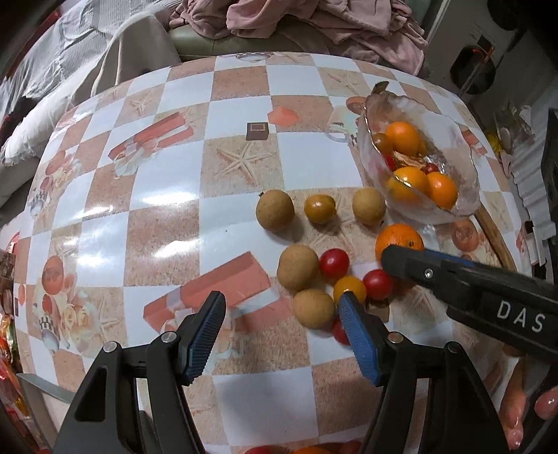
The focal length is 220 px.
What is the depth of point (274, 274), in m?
0.140
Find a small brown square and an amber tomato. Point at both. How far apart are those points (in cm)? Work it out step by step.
Small brown square: pixel (257, 131), depth ~ 17.6 cm
Amber tomato: pixel (319, 208), depth ~ 13.9 cm
Gap in the image plane ~ 9.0 cm
Depth gap = 17.6 - 13.9 = 3.7 cm
Distance = sqrt(gap in the image plane**2 + depth gap**2) = sqrt(9.0**2 + 3.7**2) = 9.7 cm
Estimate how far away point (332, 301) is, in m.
0.119
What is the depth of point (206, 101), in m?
0.187
